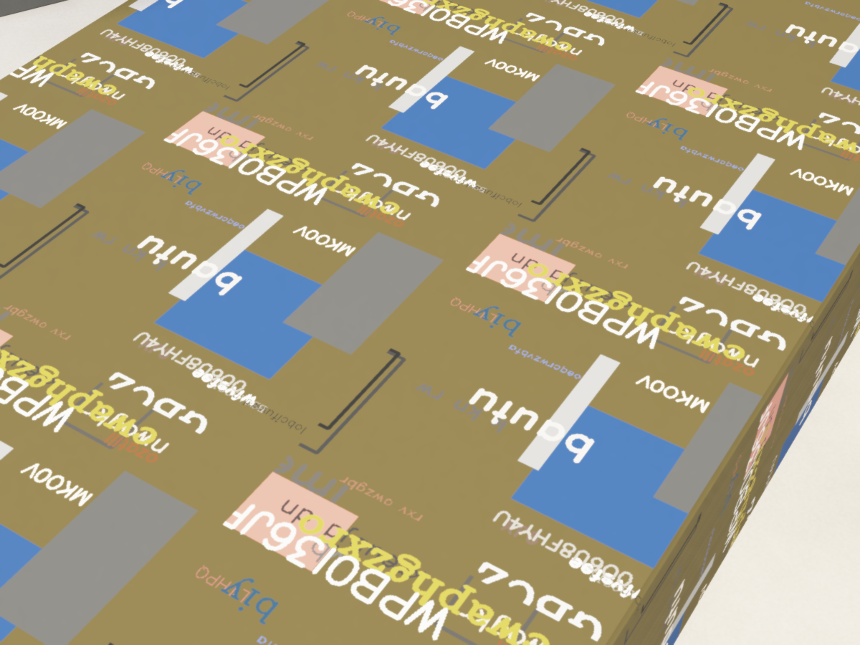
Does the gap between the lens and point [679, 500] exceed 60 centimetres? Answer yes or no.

No.

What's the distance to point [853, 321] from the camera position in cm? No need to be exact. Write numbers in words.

Thirty-two centimetres.

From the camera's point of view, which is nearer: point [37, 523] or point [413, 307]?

Point [37, 523].

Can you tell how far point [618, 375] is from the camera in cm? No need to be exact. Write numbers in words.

Twenty-five centimetres.

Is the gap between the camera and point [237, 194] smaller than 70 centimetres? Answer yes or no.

Yes.

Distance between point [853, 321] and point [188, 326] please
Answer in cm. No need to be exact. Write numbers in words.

Sixteen centimetres.

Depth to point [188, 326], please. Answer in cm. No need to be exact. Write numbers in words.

Twenty-six centimetres.

